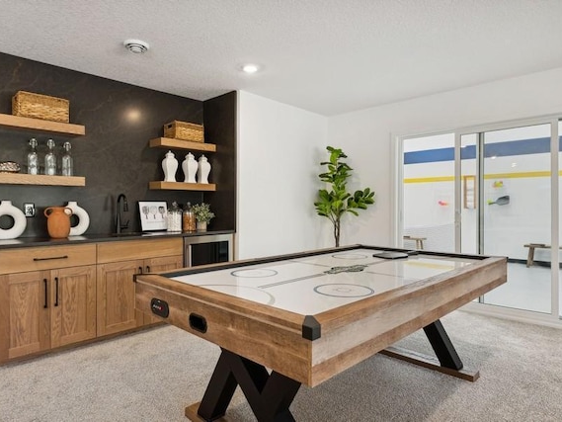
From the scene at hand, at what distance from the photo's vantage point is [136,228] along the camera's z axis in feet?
12.9

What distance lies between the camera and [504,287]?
12.9 feet

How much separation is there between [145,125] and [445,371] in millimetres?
3668

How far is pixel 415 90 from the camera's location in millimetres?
4107

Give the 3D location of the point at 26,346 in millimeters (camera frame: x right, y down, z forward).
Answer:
(-1883, 1000, 2673)

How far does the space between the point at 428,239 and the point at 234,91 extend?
9.72 feet

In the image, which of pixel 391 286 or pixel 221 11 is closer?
pixel 391 286

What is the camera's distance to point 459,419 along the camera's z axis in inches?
77.0

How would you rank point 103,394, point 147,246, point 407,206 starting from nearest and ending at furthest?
point 103,394, point 147,246, point 407,206

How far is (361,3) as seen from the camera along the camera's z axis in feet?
7.67

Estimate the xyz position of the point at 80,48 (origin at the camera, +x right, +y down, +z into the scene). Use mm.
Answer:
(-1649, -1333, 2975)

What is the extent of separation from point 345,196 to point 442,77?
1.82m

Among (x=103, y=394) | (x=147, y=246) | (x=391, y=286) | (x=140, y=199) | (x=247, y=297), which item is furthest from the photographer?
(x=140, y=199)

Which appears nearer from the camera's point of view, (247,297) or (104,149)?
(247,297)

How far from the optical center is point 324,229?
17.4 ft

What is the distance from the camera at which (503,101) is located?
12.4ft

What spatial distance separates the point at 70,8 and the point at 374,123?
3597 mm

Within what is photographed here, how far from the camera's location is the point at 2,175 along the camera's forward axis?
9.30 ft

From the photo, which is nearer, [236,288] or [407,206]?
[236,288]

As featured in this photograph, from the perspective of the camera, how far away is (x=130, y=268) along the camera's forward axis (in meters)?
3.24

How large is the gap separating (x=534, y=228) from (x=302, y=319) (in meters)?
3.68

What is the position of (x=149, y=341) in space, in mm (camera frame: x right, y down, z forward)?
(-1137, 1129, 3131)

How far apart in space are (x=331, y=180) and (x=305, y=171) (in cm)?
38
